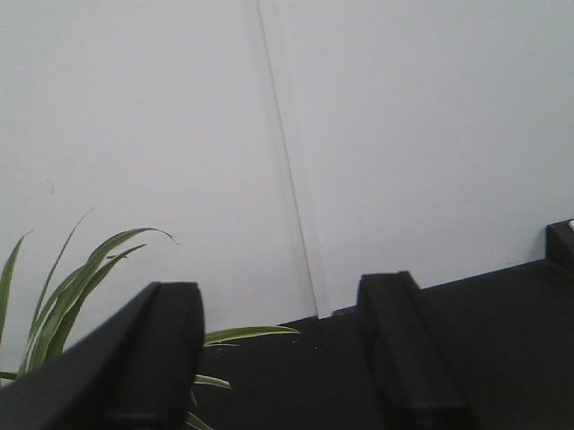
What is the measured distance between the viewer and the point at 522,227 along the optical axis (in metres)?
0.822

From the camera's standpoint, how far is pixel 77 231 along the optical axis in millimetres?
695

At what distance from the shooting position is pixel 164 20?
25.07 inches

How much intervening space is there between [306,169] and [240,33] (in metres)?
0.233

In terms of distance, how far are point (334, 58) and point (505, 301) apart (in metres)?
0.492

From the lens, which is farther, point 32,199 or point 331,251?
point 331,251

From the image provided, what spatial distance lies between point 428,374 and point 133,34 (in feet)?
2.159

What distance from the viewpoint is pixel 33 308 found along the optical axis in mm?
720

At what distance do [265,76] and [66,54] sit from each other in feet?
0.928

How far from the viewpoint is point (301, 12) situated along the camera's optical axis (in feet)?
2.169

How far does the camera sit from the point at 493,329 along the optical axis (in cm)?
68.9

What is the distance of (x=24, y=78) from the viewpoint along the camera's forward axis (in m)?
0.628

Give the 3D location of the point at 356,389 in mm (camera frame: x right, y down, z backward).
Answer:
(109, 272, -624)

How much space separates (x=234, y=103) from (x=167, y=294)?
59.5 centimetres

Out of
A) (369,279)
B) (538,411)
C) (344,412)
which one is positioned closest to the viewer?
(538,411)

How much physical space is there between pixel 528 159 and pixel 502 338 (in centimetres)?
31.9

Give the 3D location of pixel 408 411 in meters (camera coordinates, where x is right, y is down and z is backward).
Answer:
(0.021, 0.035, -0.073)

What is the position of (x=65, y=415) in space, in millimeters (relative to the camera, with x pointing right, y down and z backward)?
(-30, 32, -64)

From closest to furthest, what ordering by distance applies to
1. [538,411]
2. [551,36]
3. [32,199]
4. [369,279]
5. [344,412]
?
[538,411] → [369,279] → [344,412] → [32,199] → [551,36]

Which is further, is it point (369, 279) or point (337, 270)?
point (337, 270)

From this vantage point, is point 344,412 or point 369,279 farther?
point 344,412

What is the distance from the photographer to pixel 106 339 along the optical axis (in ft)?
0.284

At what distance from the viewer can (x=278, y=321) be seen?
80.7 cm
